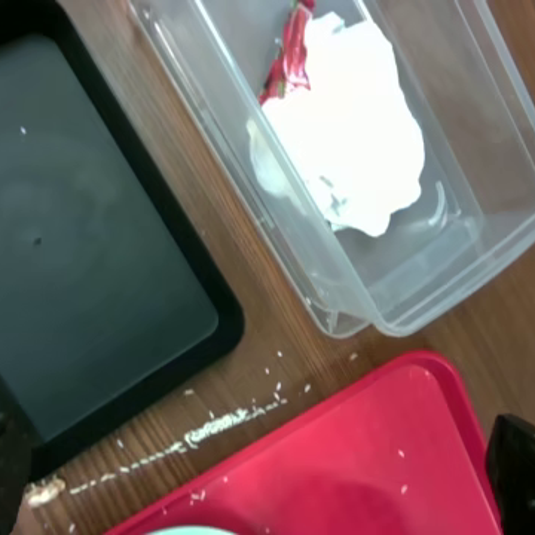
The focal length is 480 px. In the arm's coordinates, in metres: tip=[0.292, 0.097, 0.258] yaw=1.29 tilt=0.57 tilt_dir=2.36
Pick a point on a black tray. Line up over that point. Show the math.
Black tray: at (37, 280)
Going straight down, the gripper lands at: (144, 327)
Gap right in the picture ≈ -0.073 m
Gap up in the picture ≈ 0.034 m
Picture right, in the arm's axes = (cos(yaw), sin(yaw)) = (cos(1.29), sin(1.29)) = (0.277, 0.961)
Picture up, in the arm's axes = (-sin(yaw), cos(yaw)) = (-0.961, 0.277)
Move = gap right × picture right + gap up × picture up = -0.073 × (0.277, 0.961) + 0.034 × (-0.961, 0.277) = (-0.053, -0.061) m
New position = tip + move = (0.292, 0.097) + (-0.053, -0.061) = (0.239, 0.036) m
Length of the move = √((-0.053)² + (-0.061)²) = 0.081 m
Already lined up (within 0.02 m)? 0.081 ≥ 0.02, so no
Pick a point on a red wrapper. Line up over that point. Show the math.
Red wrapper: at (289, 79)
Going straight down, the gripper lands at: (144, 327)
Gap right in the picture ≈ 0.099 m
Gap up in the picture ≈ 0.187 m
Picture right, in the arm's axes = (cos(yaw), sin(yaw)) = (cos(1.29), sin(1.29)) = (0.277, 0.961)
Picture up, in the arm's axes = (-sin(yaw), cos(yaw)) = (-0.961, 0.277)
Move = gap right × picture right + gap up × picture up = 0.099 × (0.277, 0.961) + 0.187 × (-0.961, 0.277) = (-0.152, 0.147) m
New position = tip + move = (0.292, 0.097) + (-0.152, 0.147) = (0.140, 0.244) m
Length of the move = √((-0.152)² + 0.147²) = 0.211 m
Already lined up (within 0.02 m)? 0.211 ≥ 0.02, so no
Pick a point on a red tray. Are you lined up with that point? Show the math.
Red tray: at (370, 467)
Going straight down, the gripper lands at: (144, 327)
Gap right in the picture ≈ 0.188 m
Gap up in the picture ≈ -0.119 m
Picture right, in the arm's axes = (cos(yaw), sin(yaw)) = (cos(1.29), sin(1.29)) = (0.277, 0.961)
Picture up, in the arm's axes = (-sin(yaw), cos(yaw)) = (-0.961, 0.277)
Move = gap right × picture right + gap up × picture up = 0.188 × (0.277, 0.961) + (-0.119) × (-0.961, 0.277) = (0.166, 0.148) m
New position = tip + move = (0.292, 0.097) + (0.166, 0.148) = (0.458, 0.245) m
Length of the move = √(0.166² + 0.148²) = 0.222 m
Lined up (within 0.02 m)? 0.222 ≥ 0.02, so no
